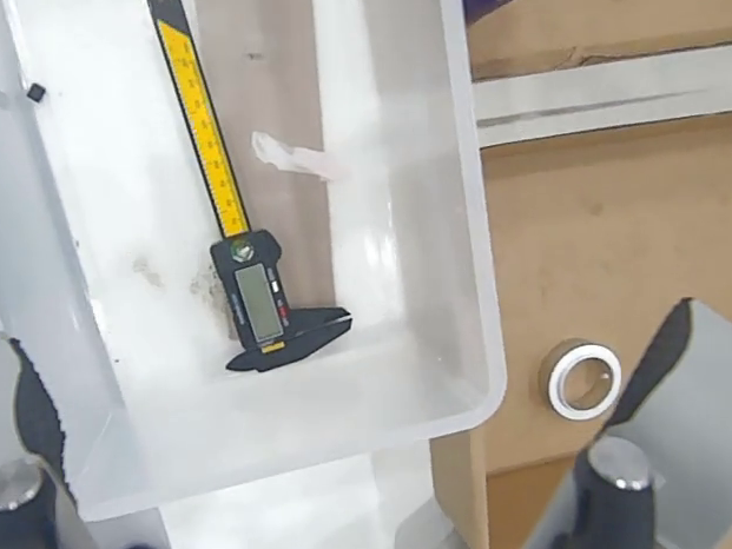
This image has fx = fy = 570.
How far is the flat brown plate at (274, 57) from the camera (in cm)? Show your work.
True size ≈ 5.3 cm
Edges: (217, 111), (319, 102)
Size in the image = √((319 - 217)² + (111 - 102)²) = 102 px
Distance from the camera = focal length × true size / size in the image = 570 × 5.3 / 102 = 29.6 cm
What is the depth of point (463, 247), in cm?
23.4
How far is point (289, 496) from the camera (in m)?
0.345
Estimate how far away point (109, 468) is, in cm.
25.3
